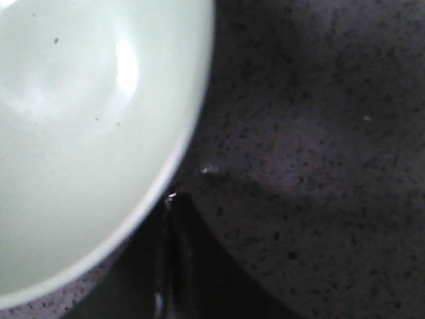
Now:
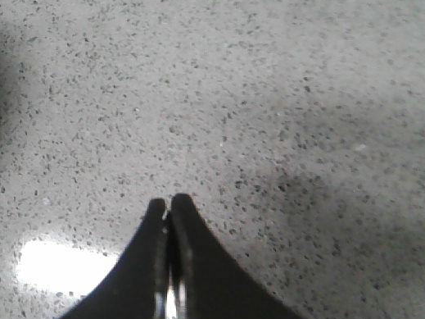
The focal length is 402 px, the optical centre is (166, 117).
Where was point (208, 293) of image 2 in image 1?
on the gripper
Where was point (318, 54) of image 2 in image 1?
out of view
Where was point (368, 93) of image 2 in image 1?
out of view
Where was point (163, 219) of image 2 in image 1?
on the gripper
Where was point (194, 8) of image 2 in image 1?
out of view
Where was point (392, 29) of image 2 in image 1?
out of view
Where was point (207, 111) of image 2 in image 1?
out of view
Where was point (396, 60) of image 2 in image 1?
out of view
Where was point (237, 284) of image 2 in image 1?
on the gripper
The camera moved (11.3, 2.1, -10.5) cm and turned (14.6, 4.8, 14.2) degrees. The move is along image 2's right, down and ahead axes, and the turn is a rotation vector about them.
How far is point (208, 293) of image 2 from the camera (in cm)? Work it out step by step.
Same point in image 1: it moves with the camera, so can't triangulate
Depth by eye: about 6.8 cm
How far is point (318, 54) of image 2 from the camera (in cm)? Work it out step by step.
Same point in image 1: out of view, so can't triangulate
Depth by eye: about 22.1 cm
